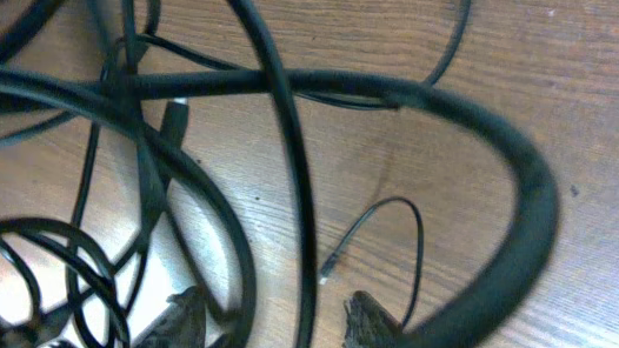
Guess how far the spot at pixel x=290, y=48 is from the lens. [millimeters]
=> 322 mm.
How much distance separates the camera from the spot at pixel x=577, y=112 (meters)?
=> 0.244 m.
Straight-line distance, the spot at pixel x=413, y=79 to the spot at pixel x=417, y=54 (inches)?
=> 0.7 in.
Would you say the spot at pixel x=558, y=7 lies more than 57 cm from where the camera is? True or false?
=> False.
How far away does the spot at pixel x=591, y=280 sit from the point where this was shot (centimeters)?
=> 25.7 cm.
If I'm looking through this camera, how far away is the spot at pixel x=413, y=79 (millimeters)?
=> 283 mm.
